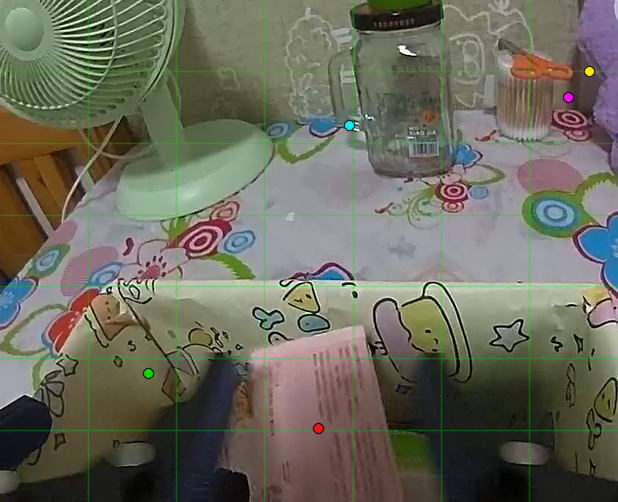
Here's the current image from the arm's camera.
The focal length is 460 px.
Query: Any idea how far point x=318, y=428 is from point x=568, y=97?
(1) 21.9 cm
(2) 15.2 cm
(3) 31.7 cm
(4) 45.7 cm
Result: (4) 45.7 cm
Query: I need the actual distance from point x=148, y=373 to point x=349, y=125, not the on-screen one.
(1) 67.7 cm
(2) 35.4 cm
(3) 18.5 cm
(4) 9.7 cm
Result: (2) 35.4 cm
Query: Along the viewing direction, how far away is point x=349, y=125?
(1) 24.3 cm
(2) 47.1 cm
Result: (2) 47.1 cm
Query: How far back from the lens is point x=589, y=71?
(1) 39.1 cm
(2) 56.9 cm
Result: (1) 39.1 cm
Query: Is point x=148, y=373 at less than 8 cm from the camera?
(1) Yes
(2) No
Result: (2) No
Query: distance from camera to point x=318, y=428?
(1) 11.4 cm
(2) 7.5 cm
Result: (1) 11.4 cm
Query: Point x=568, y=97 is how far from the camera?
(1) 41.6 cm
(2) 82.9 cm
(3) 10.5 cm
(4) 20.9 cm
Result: (1) 41.6 cm
